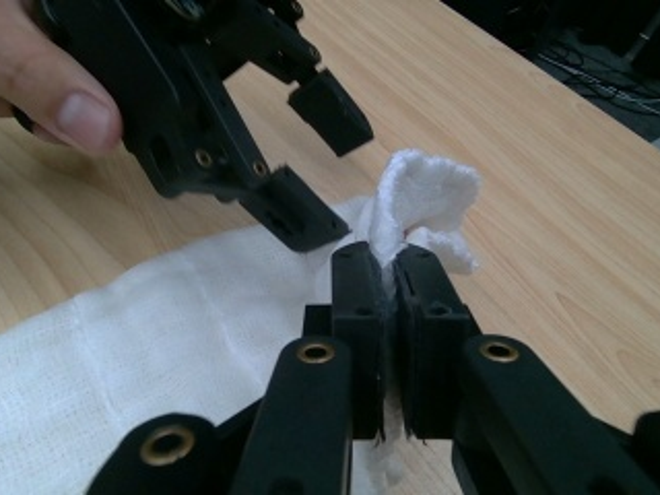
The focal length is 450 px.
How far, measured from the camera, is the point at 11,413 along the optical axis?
0.167 metres

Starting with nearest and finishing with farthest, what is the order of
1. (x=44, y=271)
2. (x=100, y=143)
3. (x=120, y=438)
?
(x=100, y=143), (x=120, y=438), (x=44, y=271)

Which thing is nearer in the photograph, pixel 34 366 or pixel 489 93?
pixel 34 366

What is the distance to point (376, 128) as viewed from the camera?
0.966 ft

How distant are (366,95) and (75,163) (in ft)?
0.615

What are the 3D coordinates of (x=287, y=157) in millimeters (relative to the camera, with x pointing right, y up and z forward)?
(-25, 53, 267)

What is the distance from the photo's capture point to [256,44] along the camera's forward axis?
0.590ft

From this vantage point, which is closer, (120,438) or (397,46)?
(120,438)

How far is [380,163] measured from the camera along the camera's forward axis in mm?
275

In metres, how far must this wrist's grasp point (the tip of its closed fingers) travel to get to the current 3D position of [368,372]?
0.041

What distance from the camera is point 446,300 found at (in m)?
0.078

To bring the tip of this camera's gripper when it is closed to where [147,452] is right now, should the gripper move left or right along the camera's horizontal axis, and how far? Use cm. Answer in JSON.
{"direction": "left", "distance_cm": 3.4}

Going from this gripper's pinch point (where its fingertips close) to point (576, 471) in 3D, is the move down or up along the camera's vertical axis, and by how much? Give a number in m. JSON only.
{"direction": "down", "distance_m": 0.017}

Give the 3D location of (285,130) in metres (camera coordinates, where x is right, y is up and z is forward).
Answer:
(-0.027, 0.073, 0.281)

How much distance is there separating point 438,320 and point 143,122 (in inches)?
4.48

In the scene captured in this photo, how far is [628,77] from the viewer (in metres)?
1.684

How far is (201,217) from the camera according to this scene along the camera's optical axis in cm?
23.2

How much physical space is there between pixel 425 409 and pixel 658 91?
2085 mm

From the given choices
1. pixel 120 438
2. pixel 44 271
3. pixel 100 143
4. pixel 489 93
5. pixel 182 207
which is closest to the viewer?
pixel 100 143

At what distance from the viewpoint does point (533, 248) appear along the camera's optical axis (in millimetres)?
252

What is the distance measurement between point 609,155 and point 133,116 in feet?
1.034

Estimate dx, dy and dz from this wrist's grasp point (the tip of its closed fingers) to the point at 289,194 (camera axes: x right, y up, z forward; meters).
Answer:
(-0.026, 0.025, 0.048)

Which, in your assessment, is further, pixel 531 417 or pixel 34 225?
pixel 34 225

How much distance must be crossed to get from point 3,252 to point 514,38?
71.75 inches

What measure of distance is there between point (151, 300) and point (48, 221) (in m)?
0.069

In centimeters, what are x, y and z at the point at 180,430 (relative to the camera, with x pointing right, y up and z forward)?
(-1.8, -2.2, 5.6)

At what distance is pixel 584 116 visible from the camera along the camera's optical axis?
339 mm
